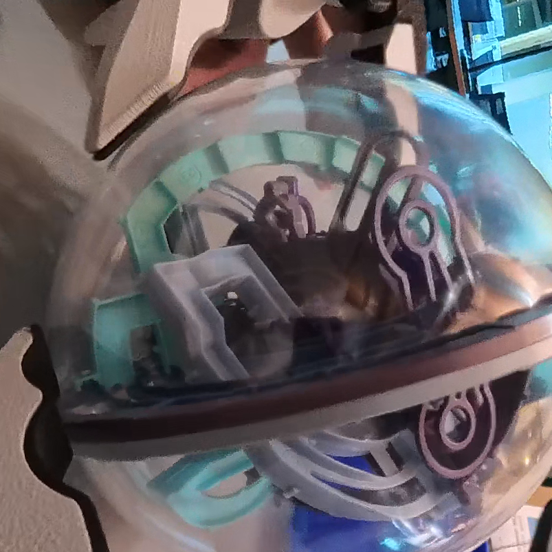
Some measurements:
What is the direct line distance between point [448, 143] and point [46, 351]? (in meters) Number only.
0.100

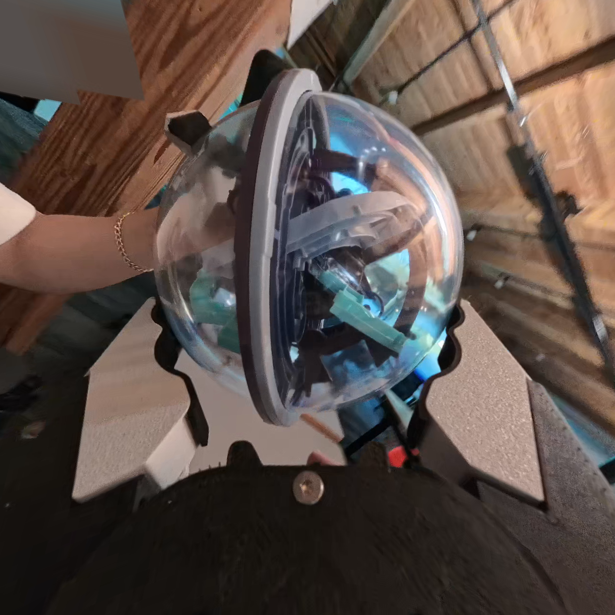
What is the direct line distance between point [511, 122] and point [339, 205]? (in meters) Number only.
3.814

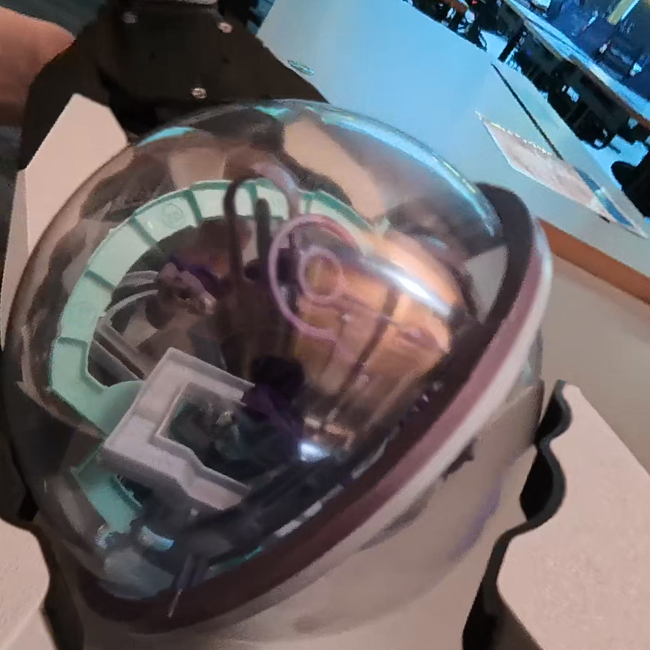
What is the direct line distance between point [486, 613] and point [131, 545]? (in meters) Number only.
0.072

